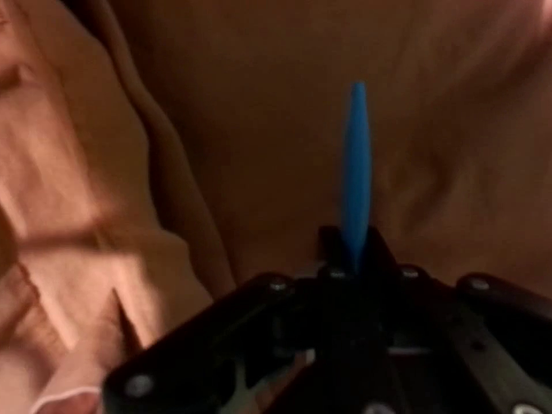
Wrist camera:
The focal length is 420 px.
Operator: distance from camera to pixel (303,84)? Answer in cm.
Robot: ~16.2 centimeters
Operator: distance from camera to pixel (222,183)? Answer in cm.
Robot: ~17.3 centimeters
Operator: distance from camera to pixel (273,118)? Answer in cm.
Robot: ~16.6 centimeters
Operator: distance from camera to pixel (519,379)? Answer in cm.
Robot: ~7.7 centimeters
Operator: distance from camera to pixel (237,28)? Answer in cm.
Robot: ~15.6 centimeters
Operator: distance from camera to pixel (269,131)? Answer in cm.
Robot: ~16.7 centimeters
